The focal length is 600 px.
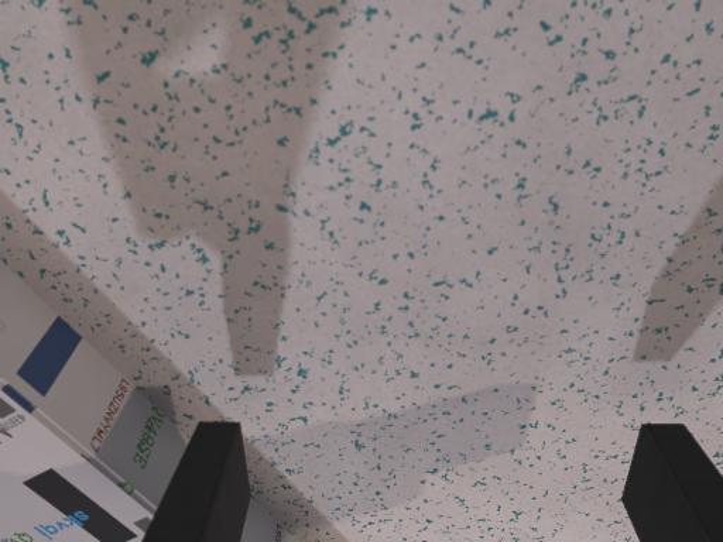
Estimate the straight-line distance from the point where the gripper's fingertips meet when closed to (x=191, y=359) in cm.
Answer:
5.1

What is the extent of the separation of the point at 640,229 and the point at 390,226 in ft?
0.14

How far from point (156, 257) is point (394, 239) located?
0.04m

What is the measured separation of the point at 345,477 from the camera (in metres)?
0.14

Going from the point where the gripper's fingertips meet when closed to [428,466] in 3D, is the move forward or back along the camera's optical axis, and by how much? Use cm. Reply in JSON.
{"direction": "forward", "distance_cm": 2.7}

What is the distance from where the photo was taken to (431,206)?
10.2 centimetres

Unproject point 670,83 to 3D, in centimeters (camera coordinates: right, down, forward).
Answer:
(4.7, -2.8, 9.2)

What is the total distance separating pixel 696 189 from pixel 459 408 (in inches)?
2.40

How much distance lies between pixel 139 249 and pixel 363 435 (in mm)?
61

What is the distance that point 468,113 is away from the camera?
0.09m

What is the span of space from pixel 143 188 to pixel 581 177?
7.3 centimetres

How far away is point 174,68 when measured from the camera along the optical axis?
0.09 m

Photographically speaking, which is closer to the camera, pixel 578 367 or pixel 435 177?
pixel 435 177

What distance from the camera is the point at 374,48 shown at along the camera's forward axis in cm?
8.9

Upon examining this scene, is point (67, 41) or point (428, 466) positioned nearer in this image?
point (67, 41)

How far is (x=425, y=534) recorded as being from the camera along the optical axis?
0.485 feet

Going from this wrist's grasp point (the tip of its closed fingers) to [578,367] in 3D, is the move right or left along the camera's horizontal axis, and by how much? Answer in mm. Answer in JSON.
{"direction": "right", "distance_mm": 30}

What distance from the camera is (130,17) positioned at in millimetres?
87

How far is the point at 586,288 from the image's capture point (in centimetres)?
11.1

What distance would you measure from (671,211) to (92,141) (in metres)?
0.10

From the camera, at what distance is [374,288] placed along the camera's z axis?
0.11 m

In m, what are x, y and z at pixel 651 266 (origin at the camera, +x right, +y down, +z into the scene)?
(0.052, -0.001, 0.109)

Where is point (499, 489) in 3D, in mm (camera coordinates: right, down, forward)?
(32, 50, 139)

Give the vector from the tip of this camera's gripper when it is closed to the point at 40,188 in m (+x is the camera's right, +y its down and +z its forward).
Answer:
(-0.067, -0.048, -0.008)
